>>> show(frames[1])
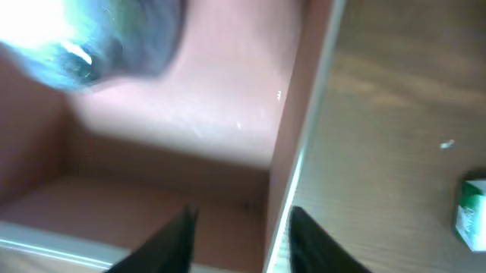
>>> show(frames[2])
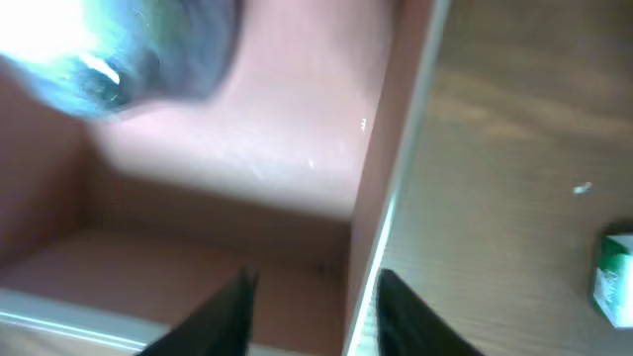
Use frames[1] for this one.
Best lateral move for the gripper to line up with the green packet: right.
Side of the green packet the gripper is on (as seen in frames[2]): left
